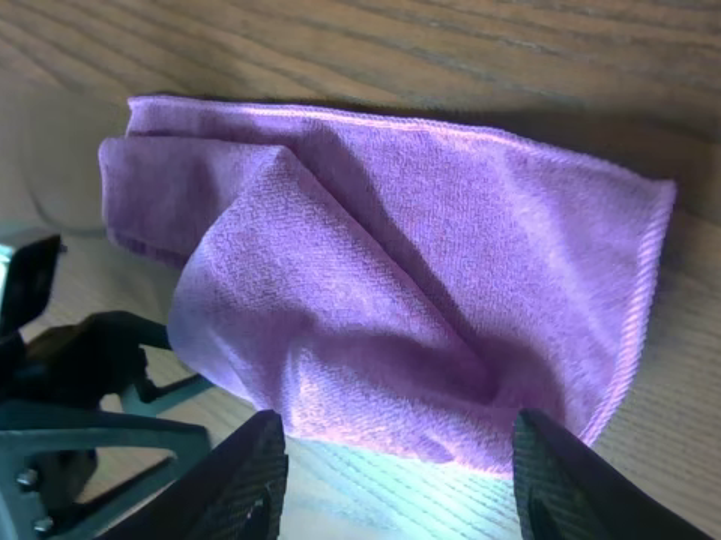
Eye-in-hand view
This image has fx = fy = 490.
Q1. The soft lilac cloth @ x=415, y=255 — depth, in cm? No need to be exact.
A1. Looks like 22 cm.

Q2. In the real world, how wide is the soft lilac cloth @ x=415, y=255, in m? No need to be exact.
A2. About 0.14 m across.

